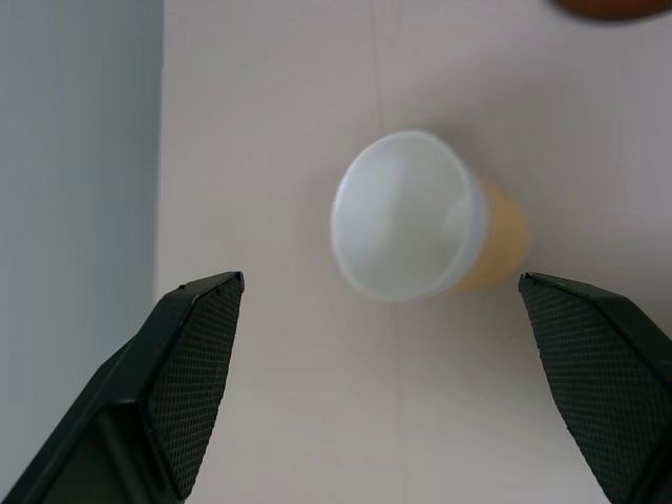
Operator: Please determine how far apart the surface at 145,374 and the surface at 151,465 are.
Robot: 0.014 metres.
Operator: Quick one: depth of the surface at 641,405?
Robot: 0.063 metres.
Operator: What depth would a depth sensor at the camera report for the surface at 467,252?
Robot: 0.171 metres.
Operator: Camera distance of the surface at 151,465?
Robot: 0.061 metres.
Operator: the depth at the surface at 429,24?
Robot: 0.270 metres.
Operator: How much is the distance from the surface at 429,24 to the surface at 201,417?
Robot: 0.280 metres.
